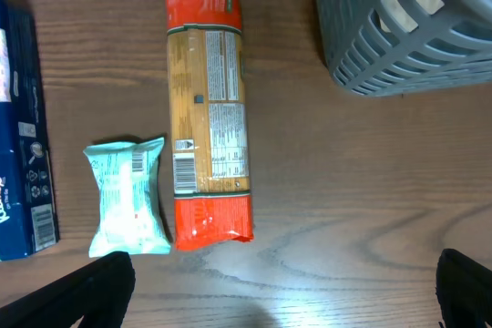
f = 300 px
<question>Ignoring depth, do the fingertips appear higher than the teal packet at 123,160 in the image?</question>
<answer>no</answer>
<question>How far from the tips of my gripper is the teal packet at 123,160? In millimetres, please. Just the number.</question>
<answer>269</answer>
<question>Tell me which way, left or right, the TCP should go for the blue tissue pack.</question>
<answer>left</answer>
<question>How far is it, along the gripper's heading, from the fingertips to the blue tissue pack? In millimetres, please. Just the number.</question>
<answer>161</answer>
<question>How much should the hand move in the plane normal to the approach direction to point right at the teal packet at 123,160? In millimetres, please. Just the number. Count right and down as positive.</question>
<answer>-157, 61</answer>
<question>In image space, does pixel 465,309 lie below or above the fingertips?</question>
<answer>below</answer>
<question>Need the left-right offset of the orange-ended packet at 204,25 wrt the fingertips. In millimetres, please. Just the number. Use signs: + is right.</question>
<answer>-72</answer>
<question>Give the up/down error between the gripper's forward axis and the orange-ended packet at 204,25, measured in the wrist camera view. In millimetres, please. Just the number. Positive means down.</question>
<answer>-66</answer>
